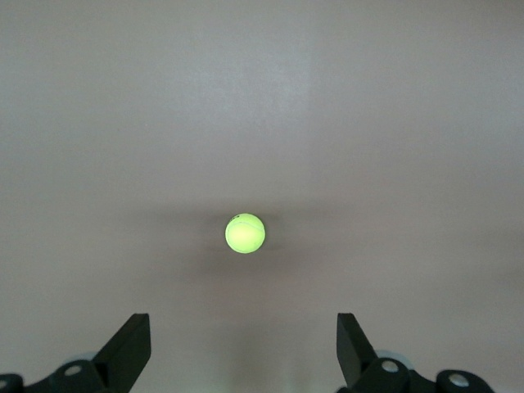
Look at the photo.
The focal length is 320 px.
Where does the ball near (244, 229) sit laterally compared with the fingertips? left: 0.022 m
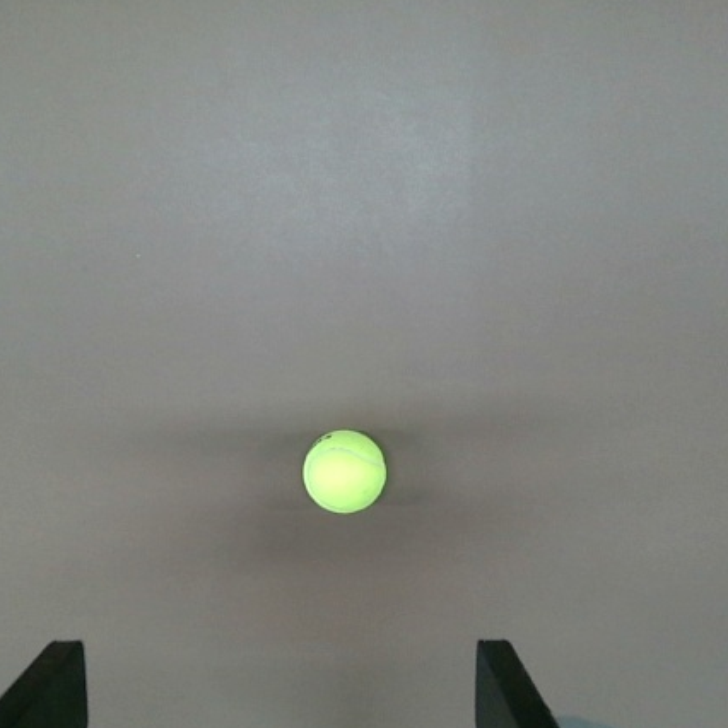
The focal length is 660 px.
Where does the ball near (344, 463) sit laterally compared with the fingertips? right: 0.024 m
